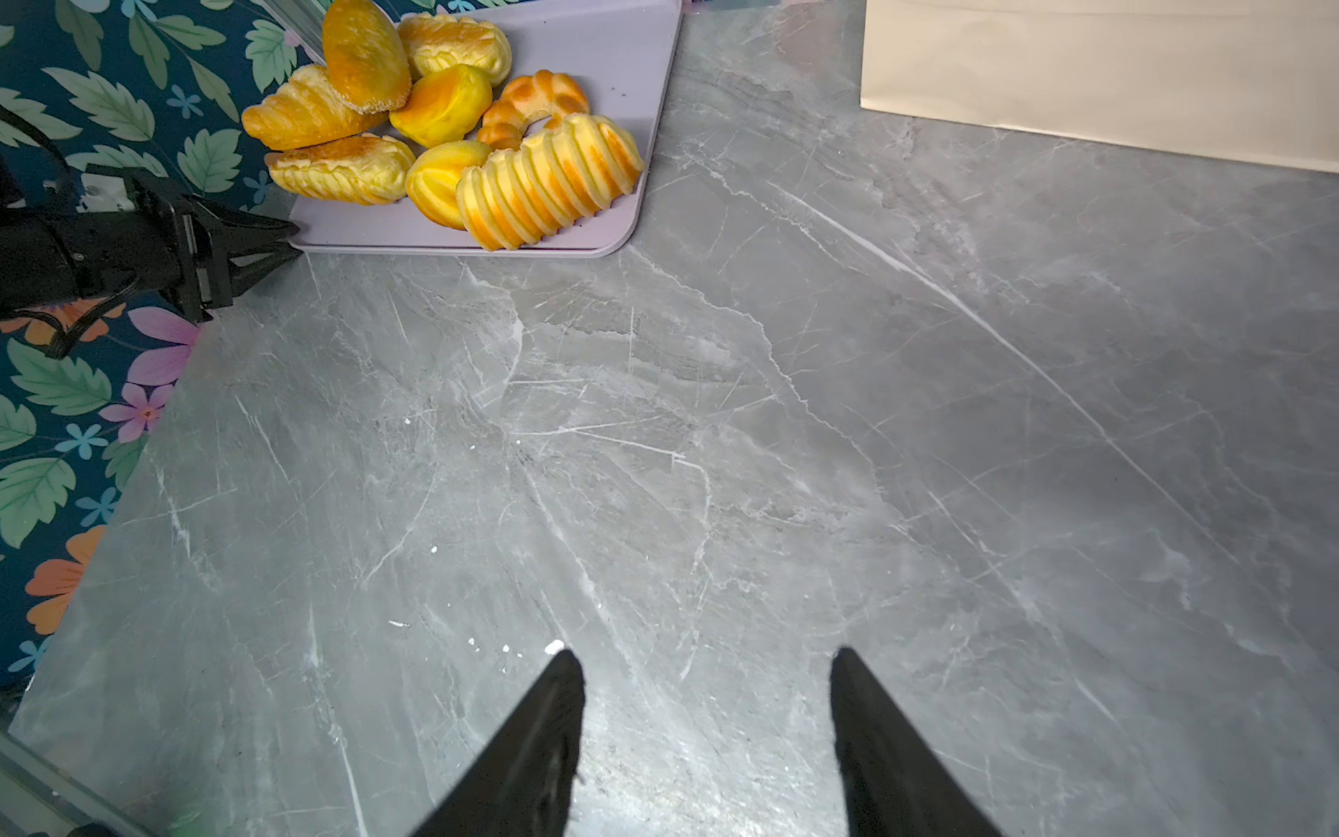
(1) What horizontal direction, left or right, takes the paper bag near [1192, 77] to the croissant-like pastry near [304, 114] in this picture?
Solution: Left.
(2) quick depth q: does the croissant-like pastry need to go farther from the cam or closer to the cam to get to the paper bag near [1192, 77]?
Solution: Closer.
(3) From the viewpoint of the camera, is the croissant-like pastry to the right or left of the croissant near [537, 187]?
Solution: Left.
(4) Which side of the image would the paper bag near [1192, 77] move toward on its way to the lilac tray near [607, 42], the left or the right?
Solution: Left.
